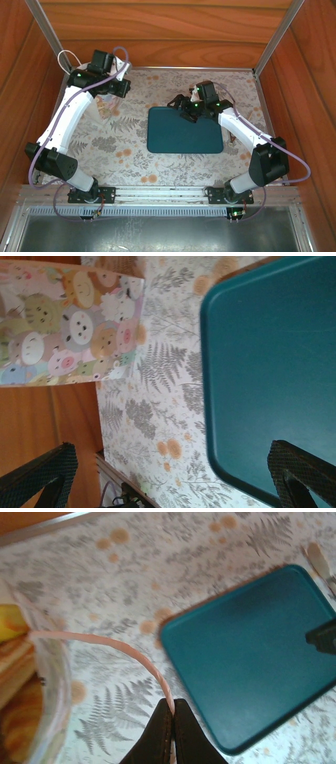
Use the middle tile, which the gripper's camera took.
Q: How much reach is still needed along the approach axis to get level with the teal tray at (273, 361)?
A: Approximately 13.9 cm.
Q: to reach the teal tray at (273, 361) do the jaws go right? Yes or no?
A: Yes
